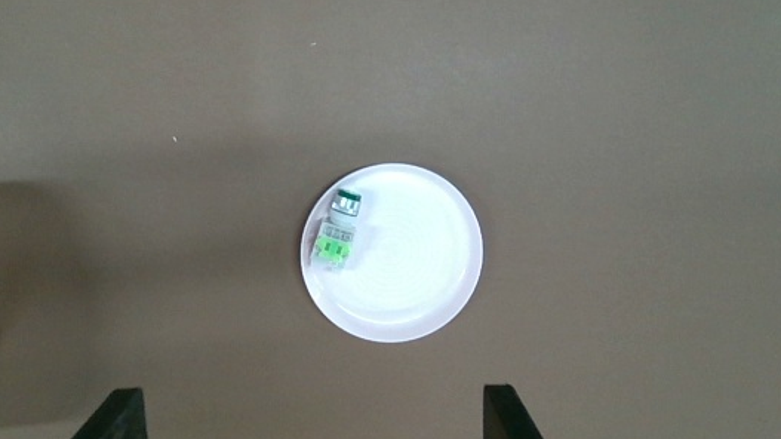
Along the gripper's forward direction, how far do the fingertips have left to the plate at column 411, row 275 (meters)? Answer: 0.429
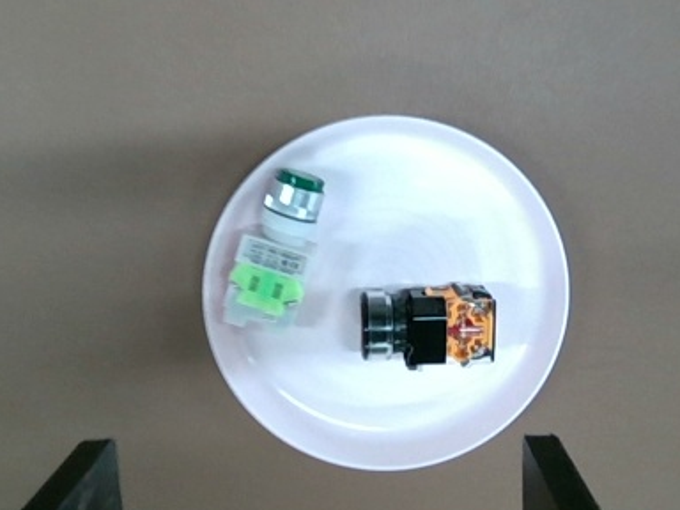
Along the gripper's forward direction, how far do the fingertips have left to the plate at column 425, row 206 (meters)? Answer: 0.197
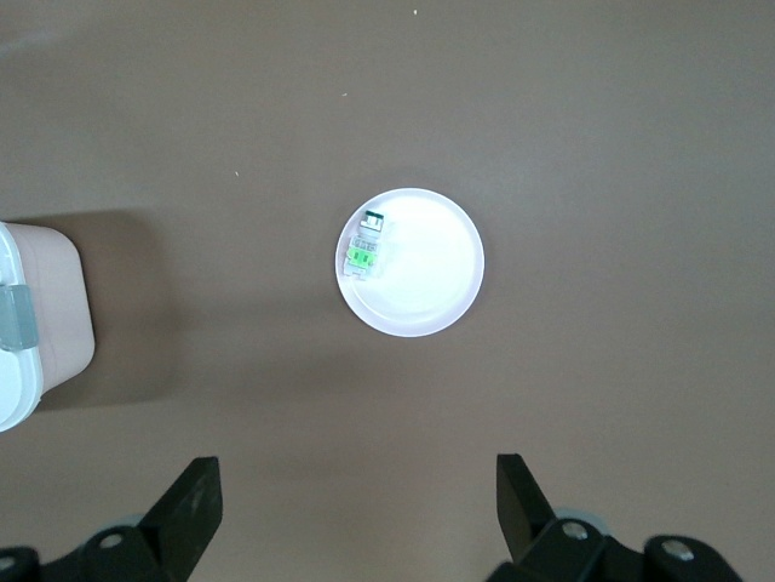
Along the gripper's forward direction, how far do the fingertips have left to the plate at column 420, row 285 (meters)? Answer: 0.443
